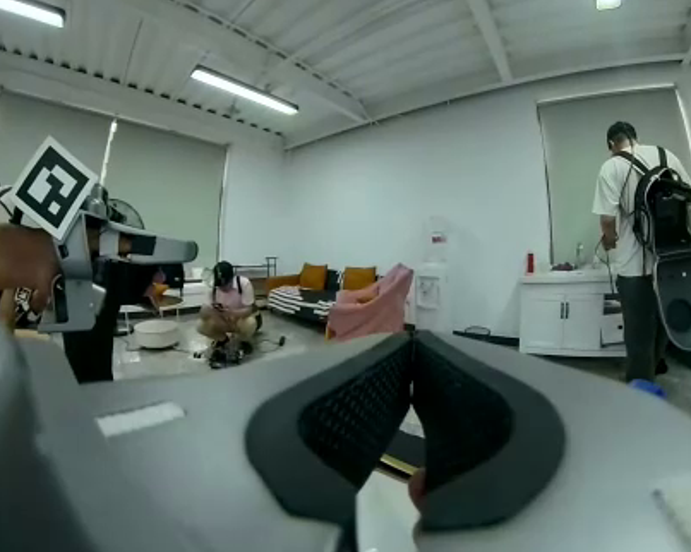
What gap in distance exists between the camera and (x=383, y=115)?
2776 mm

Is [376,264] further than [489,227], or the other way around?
[376,264]

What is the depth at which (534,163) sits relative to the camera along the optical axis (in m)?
1.89

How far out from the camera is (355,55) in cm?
192.1

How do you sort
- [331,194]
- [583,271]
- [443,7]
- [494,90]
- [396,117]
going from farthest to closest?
[331,194] → [396,117] → [494,90] → [583,271] → [443,7]

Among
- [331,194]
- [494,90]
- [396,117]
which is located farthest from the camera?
[331,194]

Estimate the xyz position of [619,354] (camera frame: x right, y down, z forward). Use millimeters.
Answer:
(1900, 733, 1275)

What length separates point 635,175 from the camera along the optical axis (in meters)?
0.68

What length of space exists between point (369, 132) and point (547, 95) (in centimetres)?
231.6

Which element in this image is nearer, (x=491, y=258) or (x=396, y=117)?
(x=491, y=258)

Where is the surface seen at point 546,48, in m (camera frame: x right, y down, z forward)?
(1.738, -2.005, 1.279)

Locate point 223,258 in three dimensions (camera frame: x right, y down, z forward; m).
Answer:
(-1.863, -0.215, 4.026)

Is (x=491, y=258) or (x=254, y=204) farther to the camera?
(x=254, y=204)

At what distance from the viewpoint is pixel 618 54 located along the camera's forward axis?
35.14 inches

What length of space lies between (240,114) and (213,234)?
72.06 inches

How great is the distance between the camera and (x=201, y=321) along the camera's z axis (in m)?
2.42

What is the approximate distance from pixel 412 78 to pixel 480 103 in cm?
83.3

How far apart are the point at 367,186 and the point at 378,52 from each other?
66.11 inches

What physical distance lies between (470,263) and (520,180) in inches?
39.05

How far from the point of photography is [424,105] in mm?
2396

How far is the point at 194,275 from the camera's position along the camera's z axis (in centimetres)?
391.1

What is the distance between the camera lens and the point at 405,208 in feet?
9.58

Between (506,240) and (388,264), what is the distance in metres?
1.43
